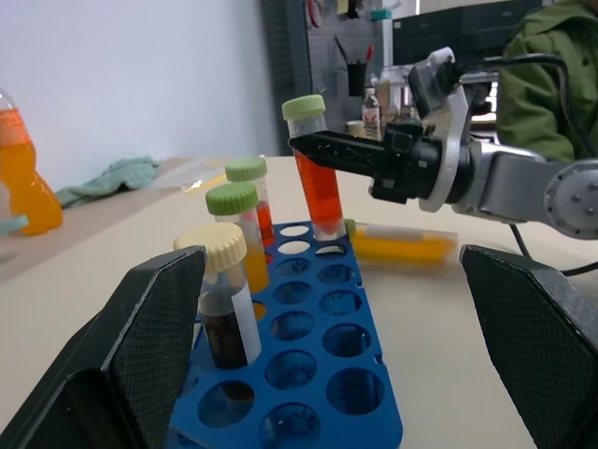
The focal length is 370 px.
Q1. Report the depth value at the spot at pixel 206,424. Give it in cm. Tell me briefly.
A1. Maybe 16.7 cm.

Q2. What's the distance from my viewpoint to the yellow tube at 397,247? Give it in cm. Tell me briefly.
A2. 35.4 cm.

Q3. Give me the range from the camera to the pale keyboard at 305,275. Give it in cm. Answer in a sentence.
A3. I don't see any pale keyboard in this image.

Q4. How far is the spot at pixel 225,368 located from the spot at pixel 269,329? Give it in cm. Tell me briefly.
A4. Somewhere around 3.8 cm.

